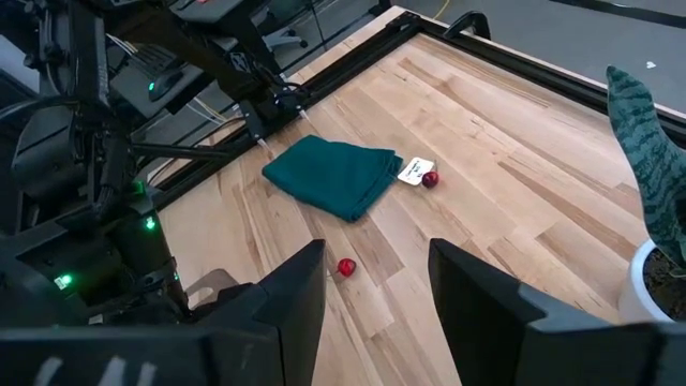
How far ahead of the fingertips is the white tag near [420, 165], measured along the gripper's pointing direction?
roughly 402 millimetres
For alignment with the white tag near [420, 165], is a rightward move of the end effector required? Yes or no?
yes
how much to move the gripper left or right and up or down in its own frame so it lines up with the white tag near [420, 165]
right by 93 millimetres, then down by 88 millimetres
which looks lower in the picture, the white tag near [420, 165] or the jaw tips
the jaw tips
